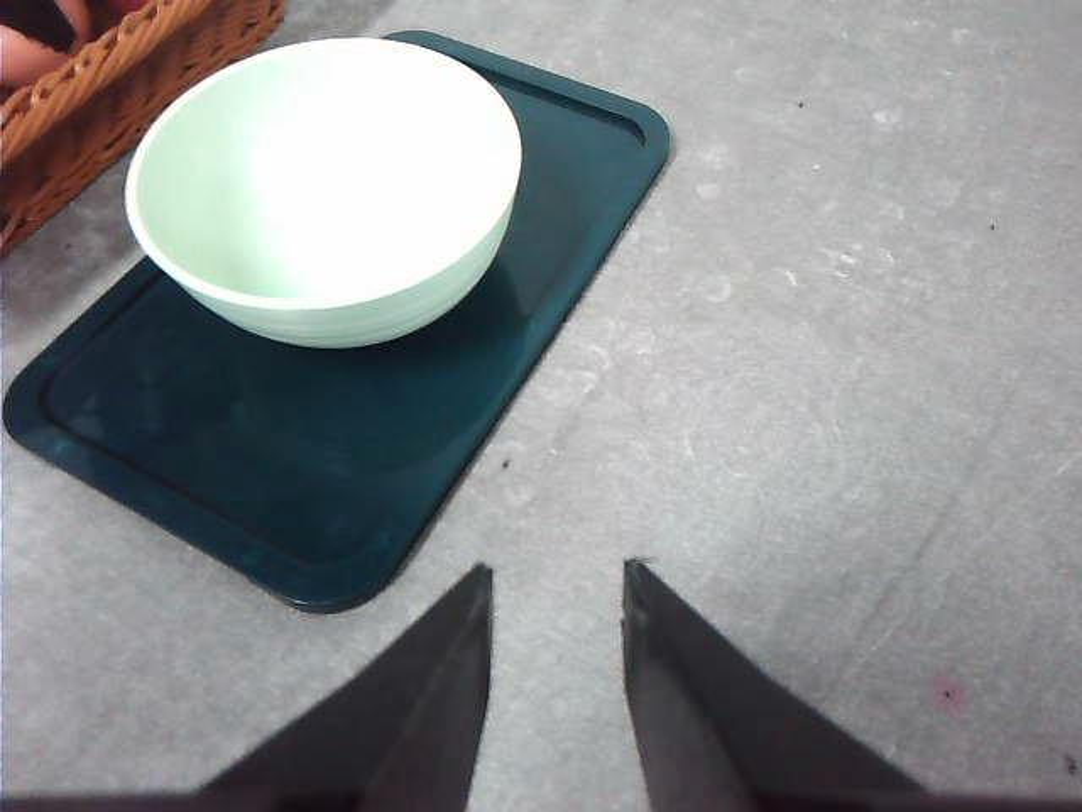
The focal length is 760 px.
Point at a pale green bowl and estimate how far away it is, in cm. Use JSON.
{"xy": [323, 170], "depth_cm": 31.3}
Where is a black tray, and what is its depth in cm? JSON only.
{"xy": [340, 476], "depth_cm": 26.7}
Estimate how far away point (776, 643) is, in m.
0.244
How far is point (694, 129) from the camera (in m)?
0.365
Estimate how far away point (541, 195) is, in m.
0.339
